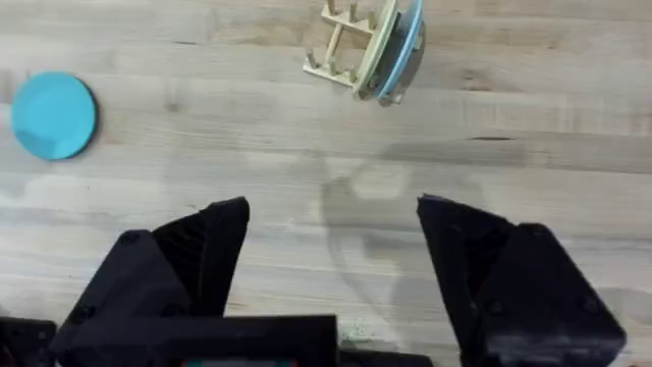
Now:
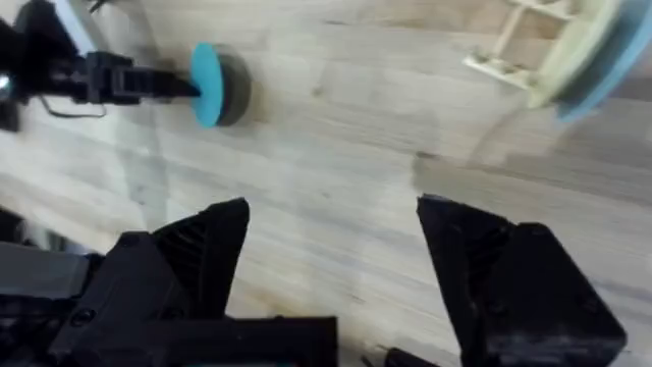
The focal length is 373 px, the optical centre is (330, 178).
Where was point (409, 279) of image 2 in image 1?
[287, 269]
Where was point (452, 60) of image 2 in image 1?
[293, 69]
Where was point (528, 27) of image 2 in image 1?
[346, 41]
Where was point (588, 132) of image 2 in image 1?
[401, 114]
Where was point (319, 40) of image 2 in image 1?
[171, 59]
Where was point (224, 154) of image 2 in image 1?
[73, 184]
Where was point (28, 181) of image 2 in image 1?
out of view
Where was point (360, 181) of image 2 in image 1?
[228, 186]
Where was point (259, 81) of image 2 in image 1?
[110, 102]
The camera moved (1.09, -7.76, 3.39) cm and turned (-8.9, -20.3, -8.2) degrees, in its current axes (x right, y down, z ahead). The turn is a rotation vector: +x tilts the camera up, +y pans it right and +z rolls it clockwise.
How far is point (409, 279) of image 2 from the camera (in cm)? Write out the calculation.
In image 1: (287, 269)
Lens distortion: small
Corrected for the turn = (287, 269) rotated by (8.9, 20.3, 8.2) degrees = (412, 213)
Disparity in y = 213 - 279 = -66 px
Pixels from centre = 213 - 178 = 35 px
Depth = (focal length * move down - pixels from centre * move ahead) / disparity = (373 * (-7.76) - 35 * 3.39) / (-66) = (-2894.48 - 118.65) / (-66) = -3013.13 / (-66) = 45.7 cm
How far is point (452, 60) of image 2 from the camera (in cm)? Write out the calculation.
In image 1: (293, 69)
Lens distortion: small
Corrected for the turn = (293, 69) rotated by (8.9, 20.3, 8.2) degrees = (452, 2)
Disparity in y = 2 - 60 = -58 px
Pixels from centre = 2 - 178 = -176 px
Depth = (focal length * move down - pixels from centre * move ahead) / disparity = (373 * (-7.76) - (-176) * 3.39) / (-58) = (-2894.48 - (-596.64)) / (-58) = -2297.84 / (-58) = 39.6 cm
